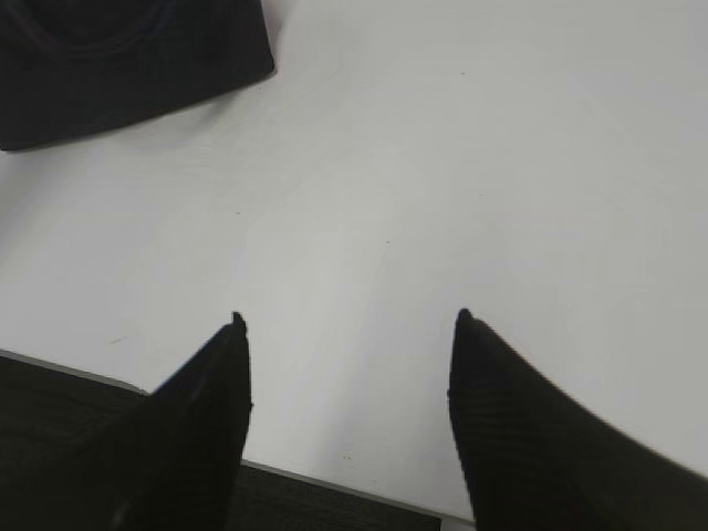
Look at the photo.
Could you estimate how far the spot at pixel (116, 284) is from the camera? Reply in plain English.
The spot at pixel (116, 284) sits about 37.7 centimetres away.
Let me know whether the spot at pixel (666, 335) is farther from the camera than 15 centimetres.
Yes
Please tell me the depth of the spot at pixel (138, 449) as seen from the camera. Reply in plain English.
7.3 centimetres or so.
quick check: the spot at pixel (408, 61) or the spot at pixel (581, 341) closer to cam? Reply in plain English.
It looks like the spot at pixel (581, 341) is nearer.
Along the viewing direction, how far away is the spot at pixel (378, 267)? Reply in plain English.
It's roughly 39.3 centimetres from the lens.
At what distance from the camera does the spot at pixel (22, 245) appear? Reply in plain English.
Estimated at 39.2 centimetres.
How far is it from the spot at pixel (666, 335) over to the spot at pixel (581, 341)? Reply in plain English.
Roughly 5.9 centimetres in a straight line.
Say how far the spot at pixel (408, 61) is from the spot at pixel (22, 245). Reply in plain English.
Looks like 36.5 centimetres.
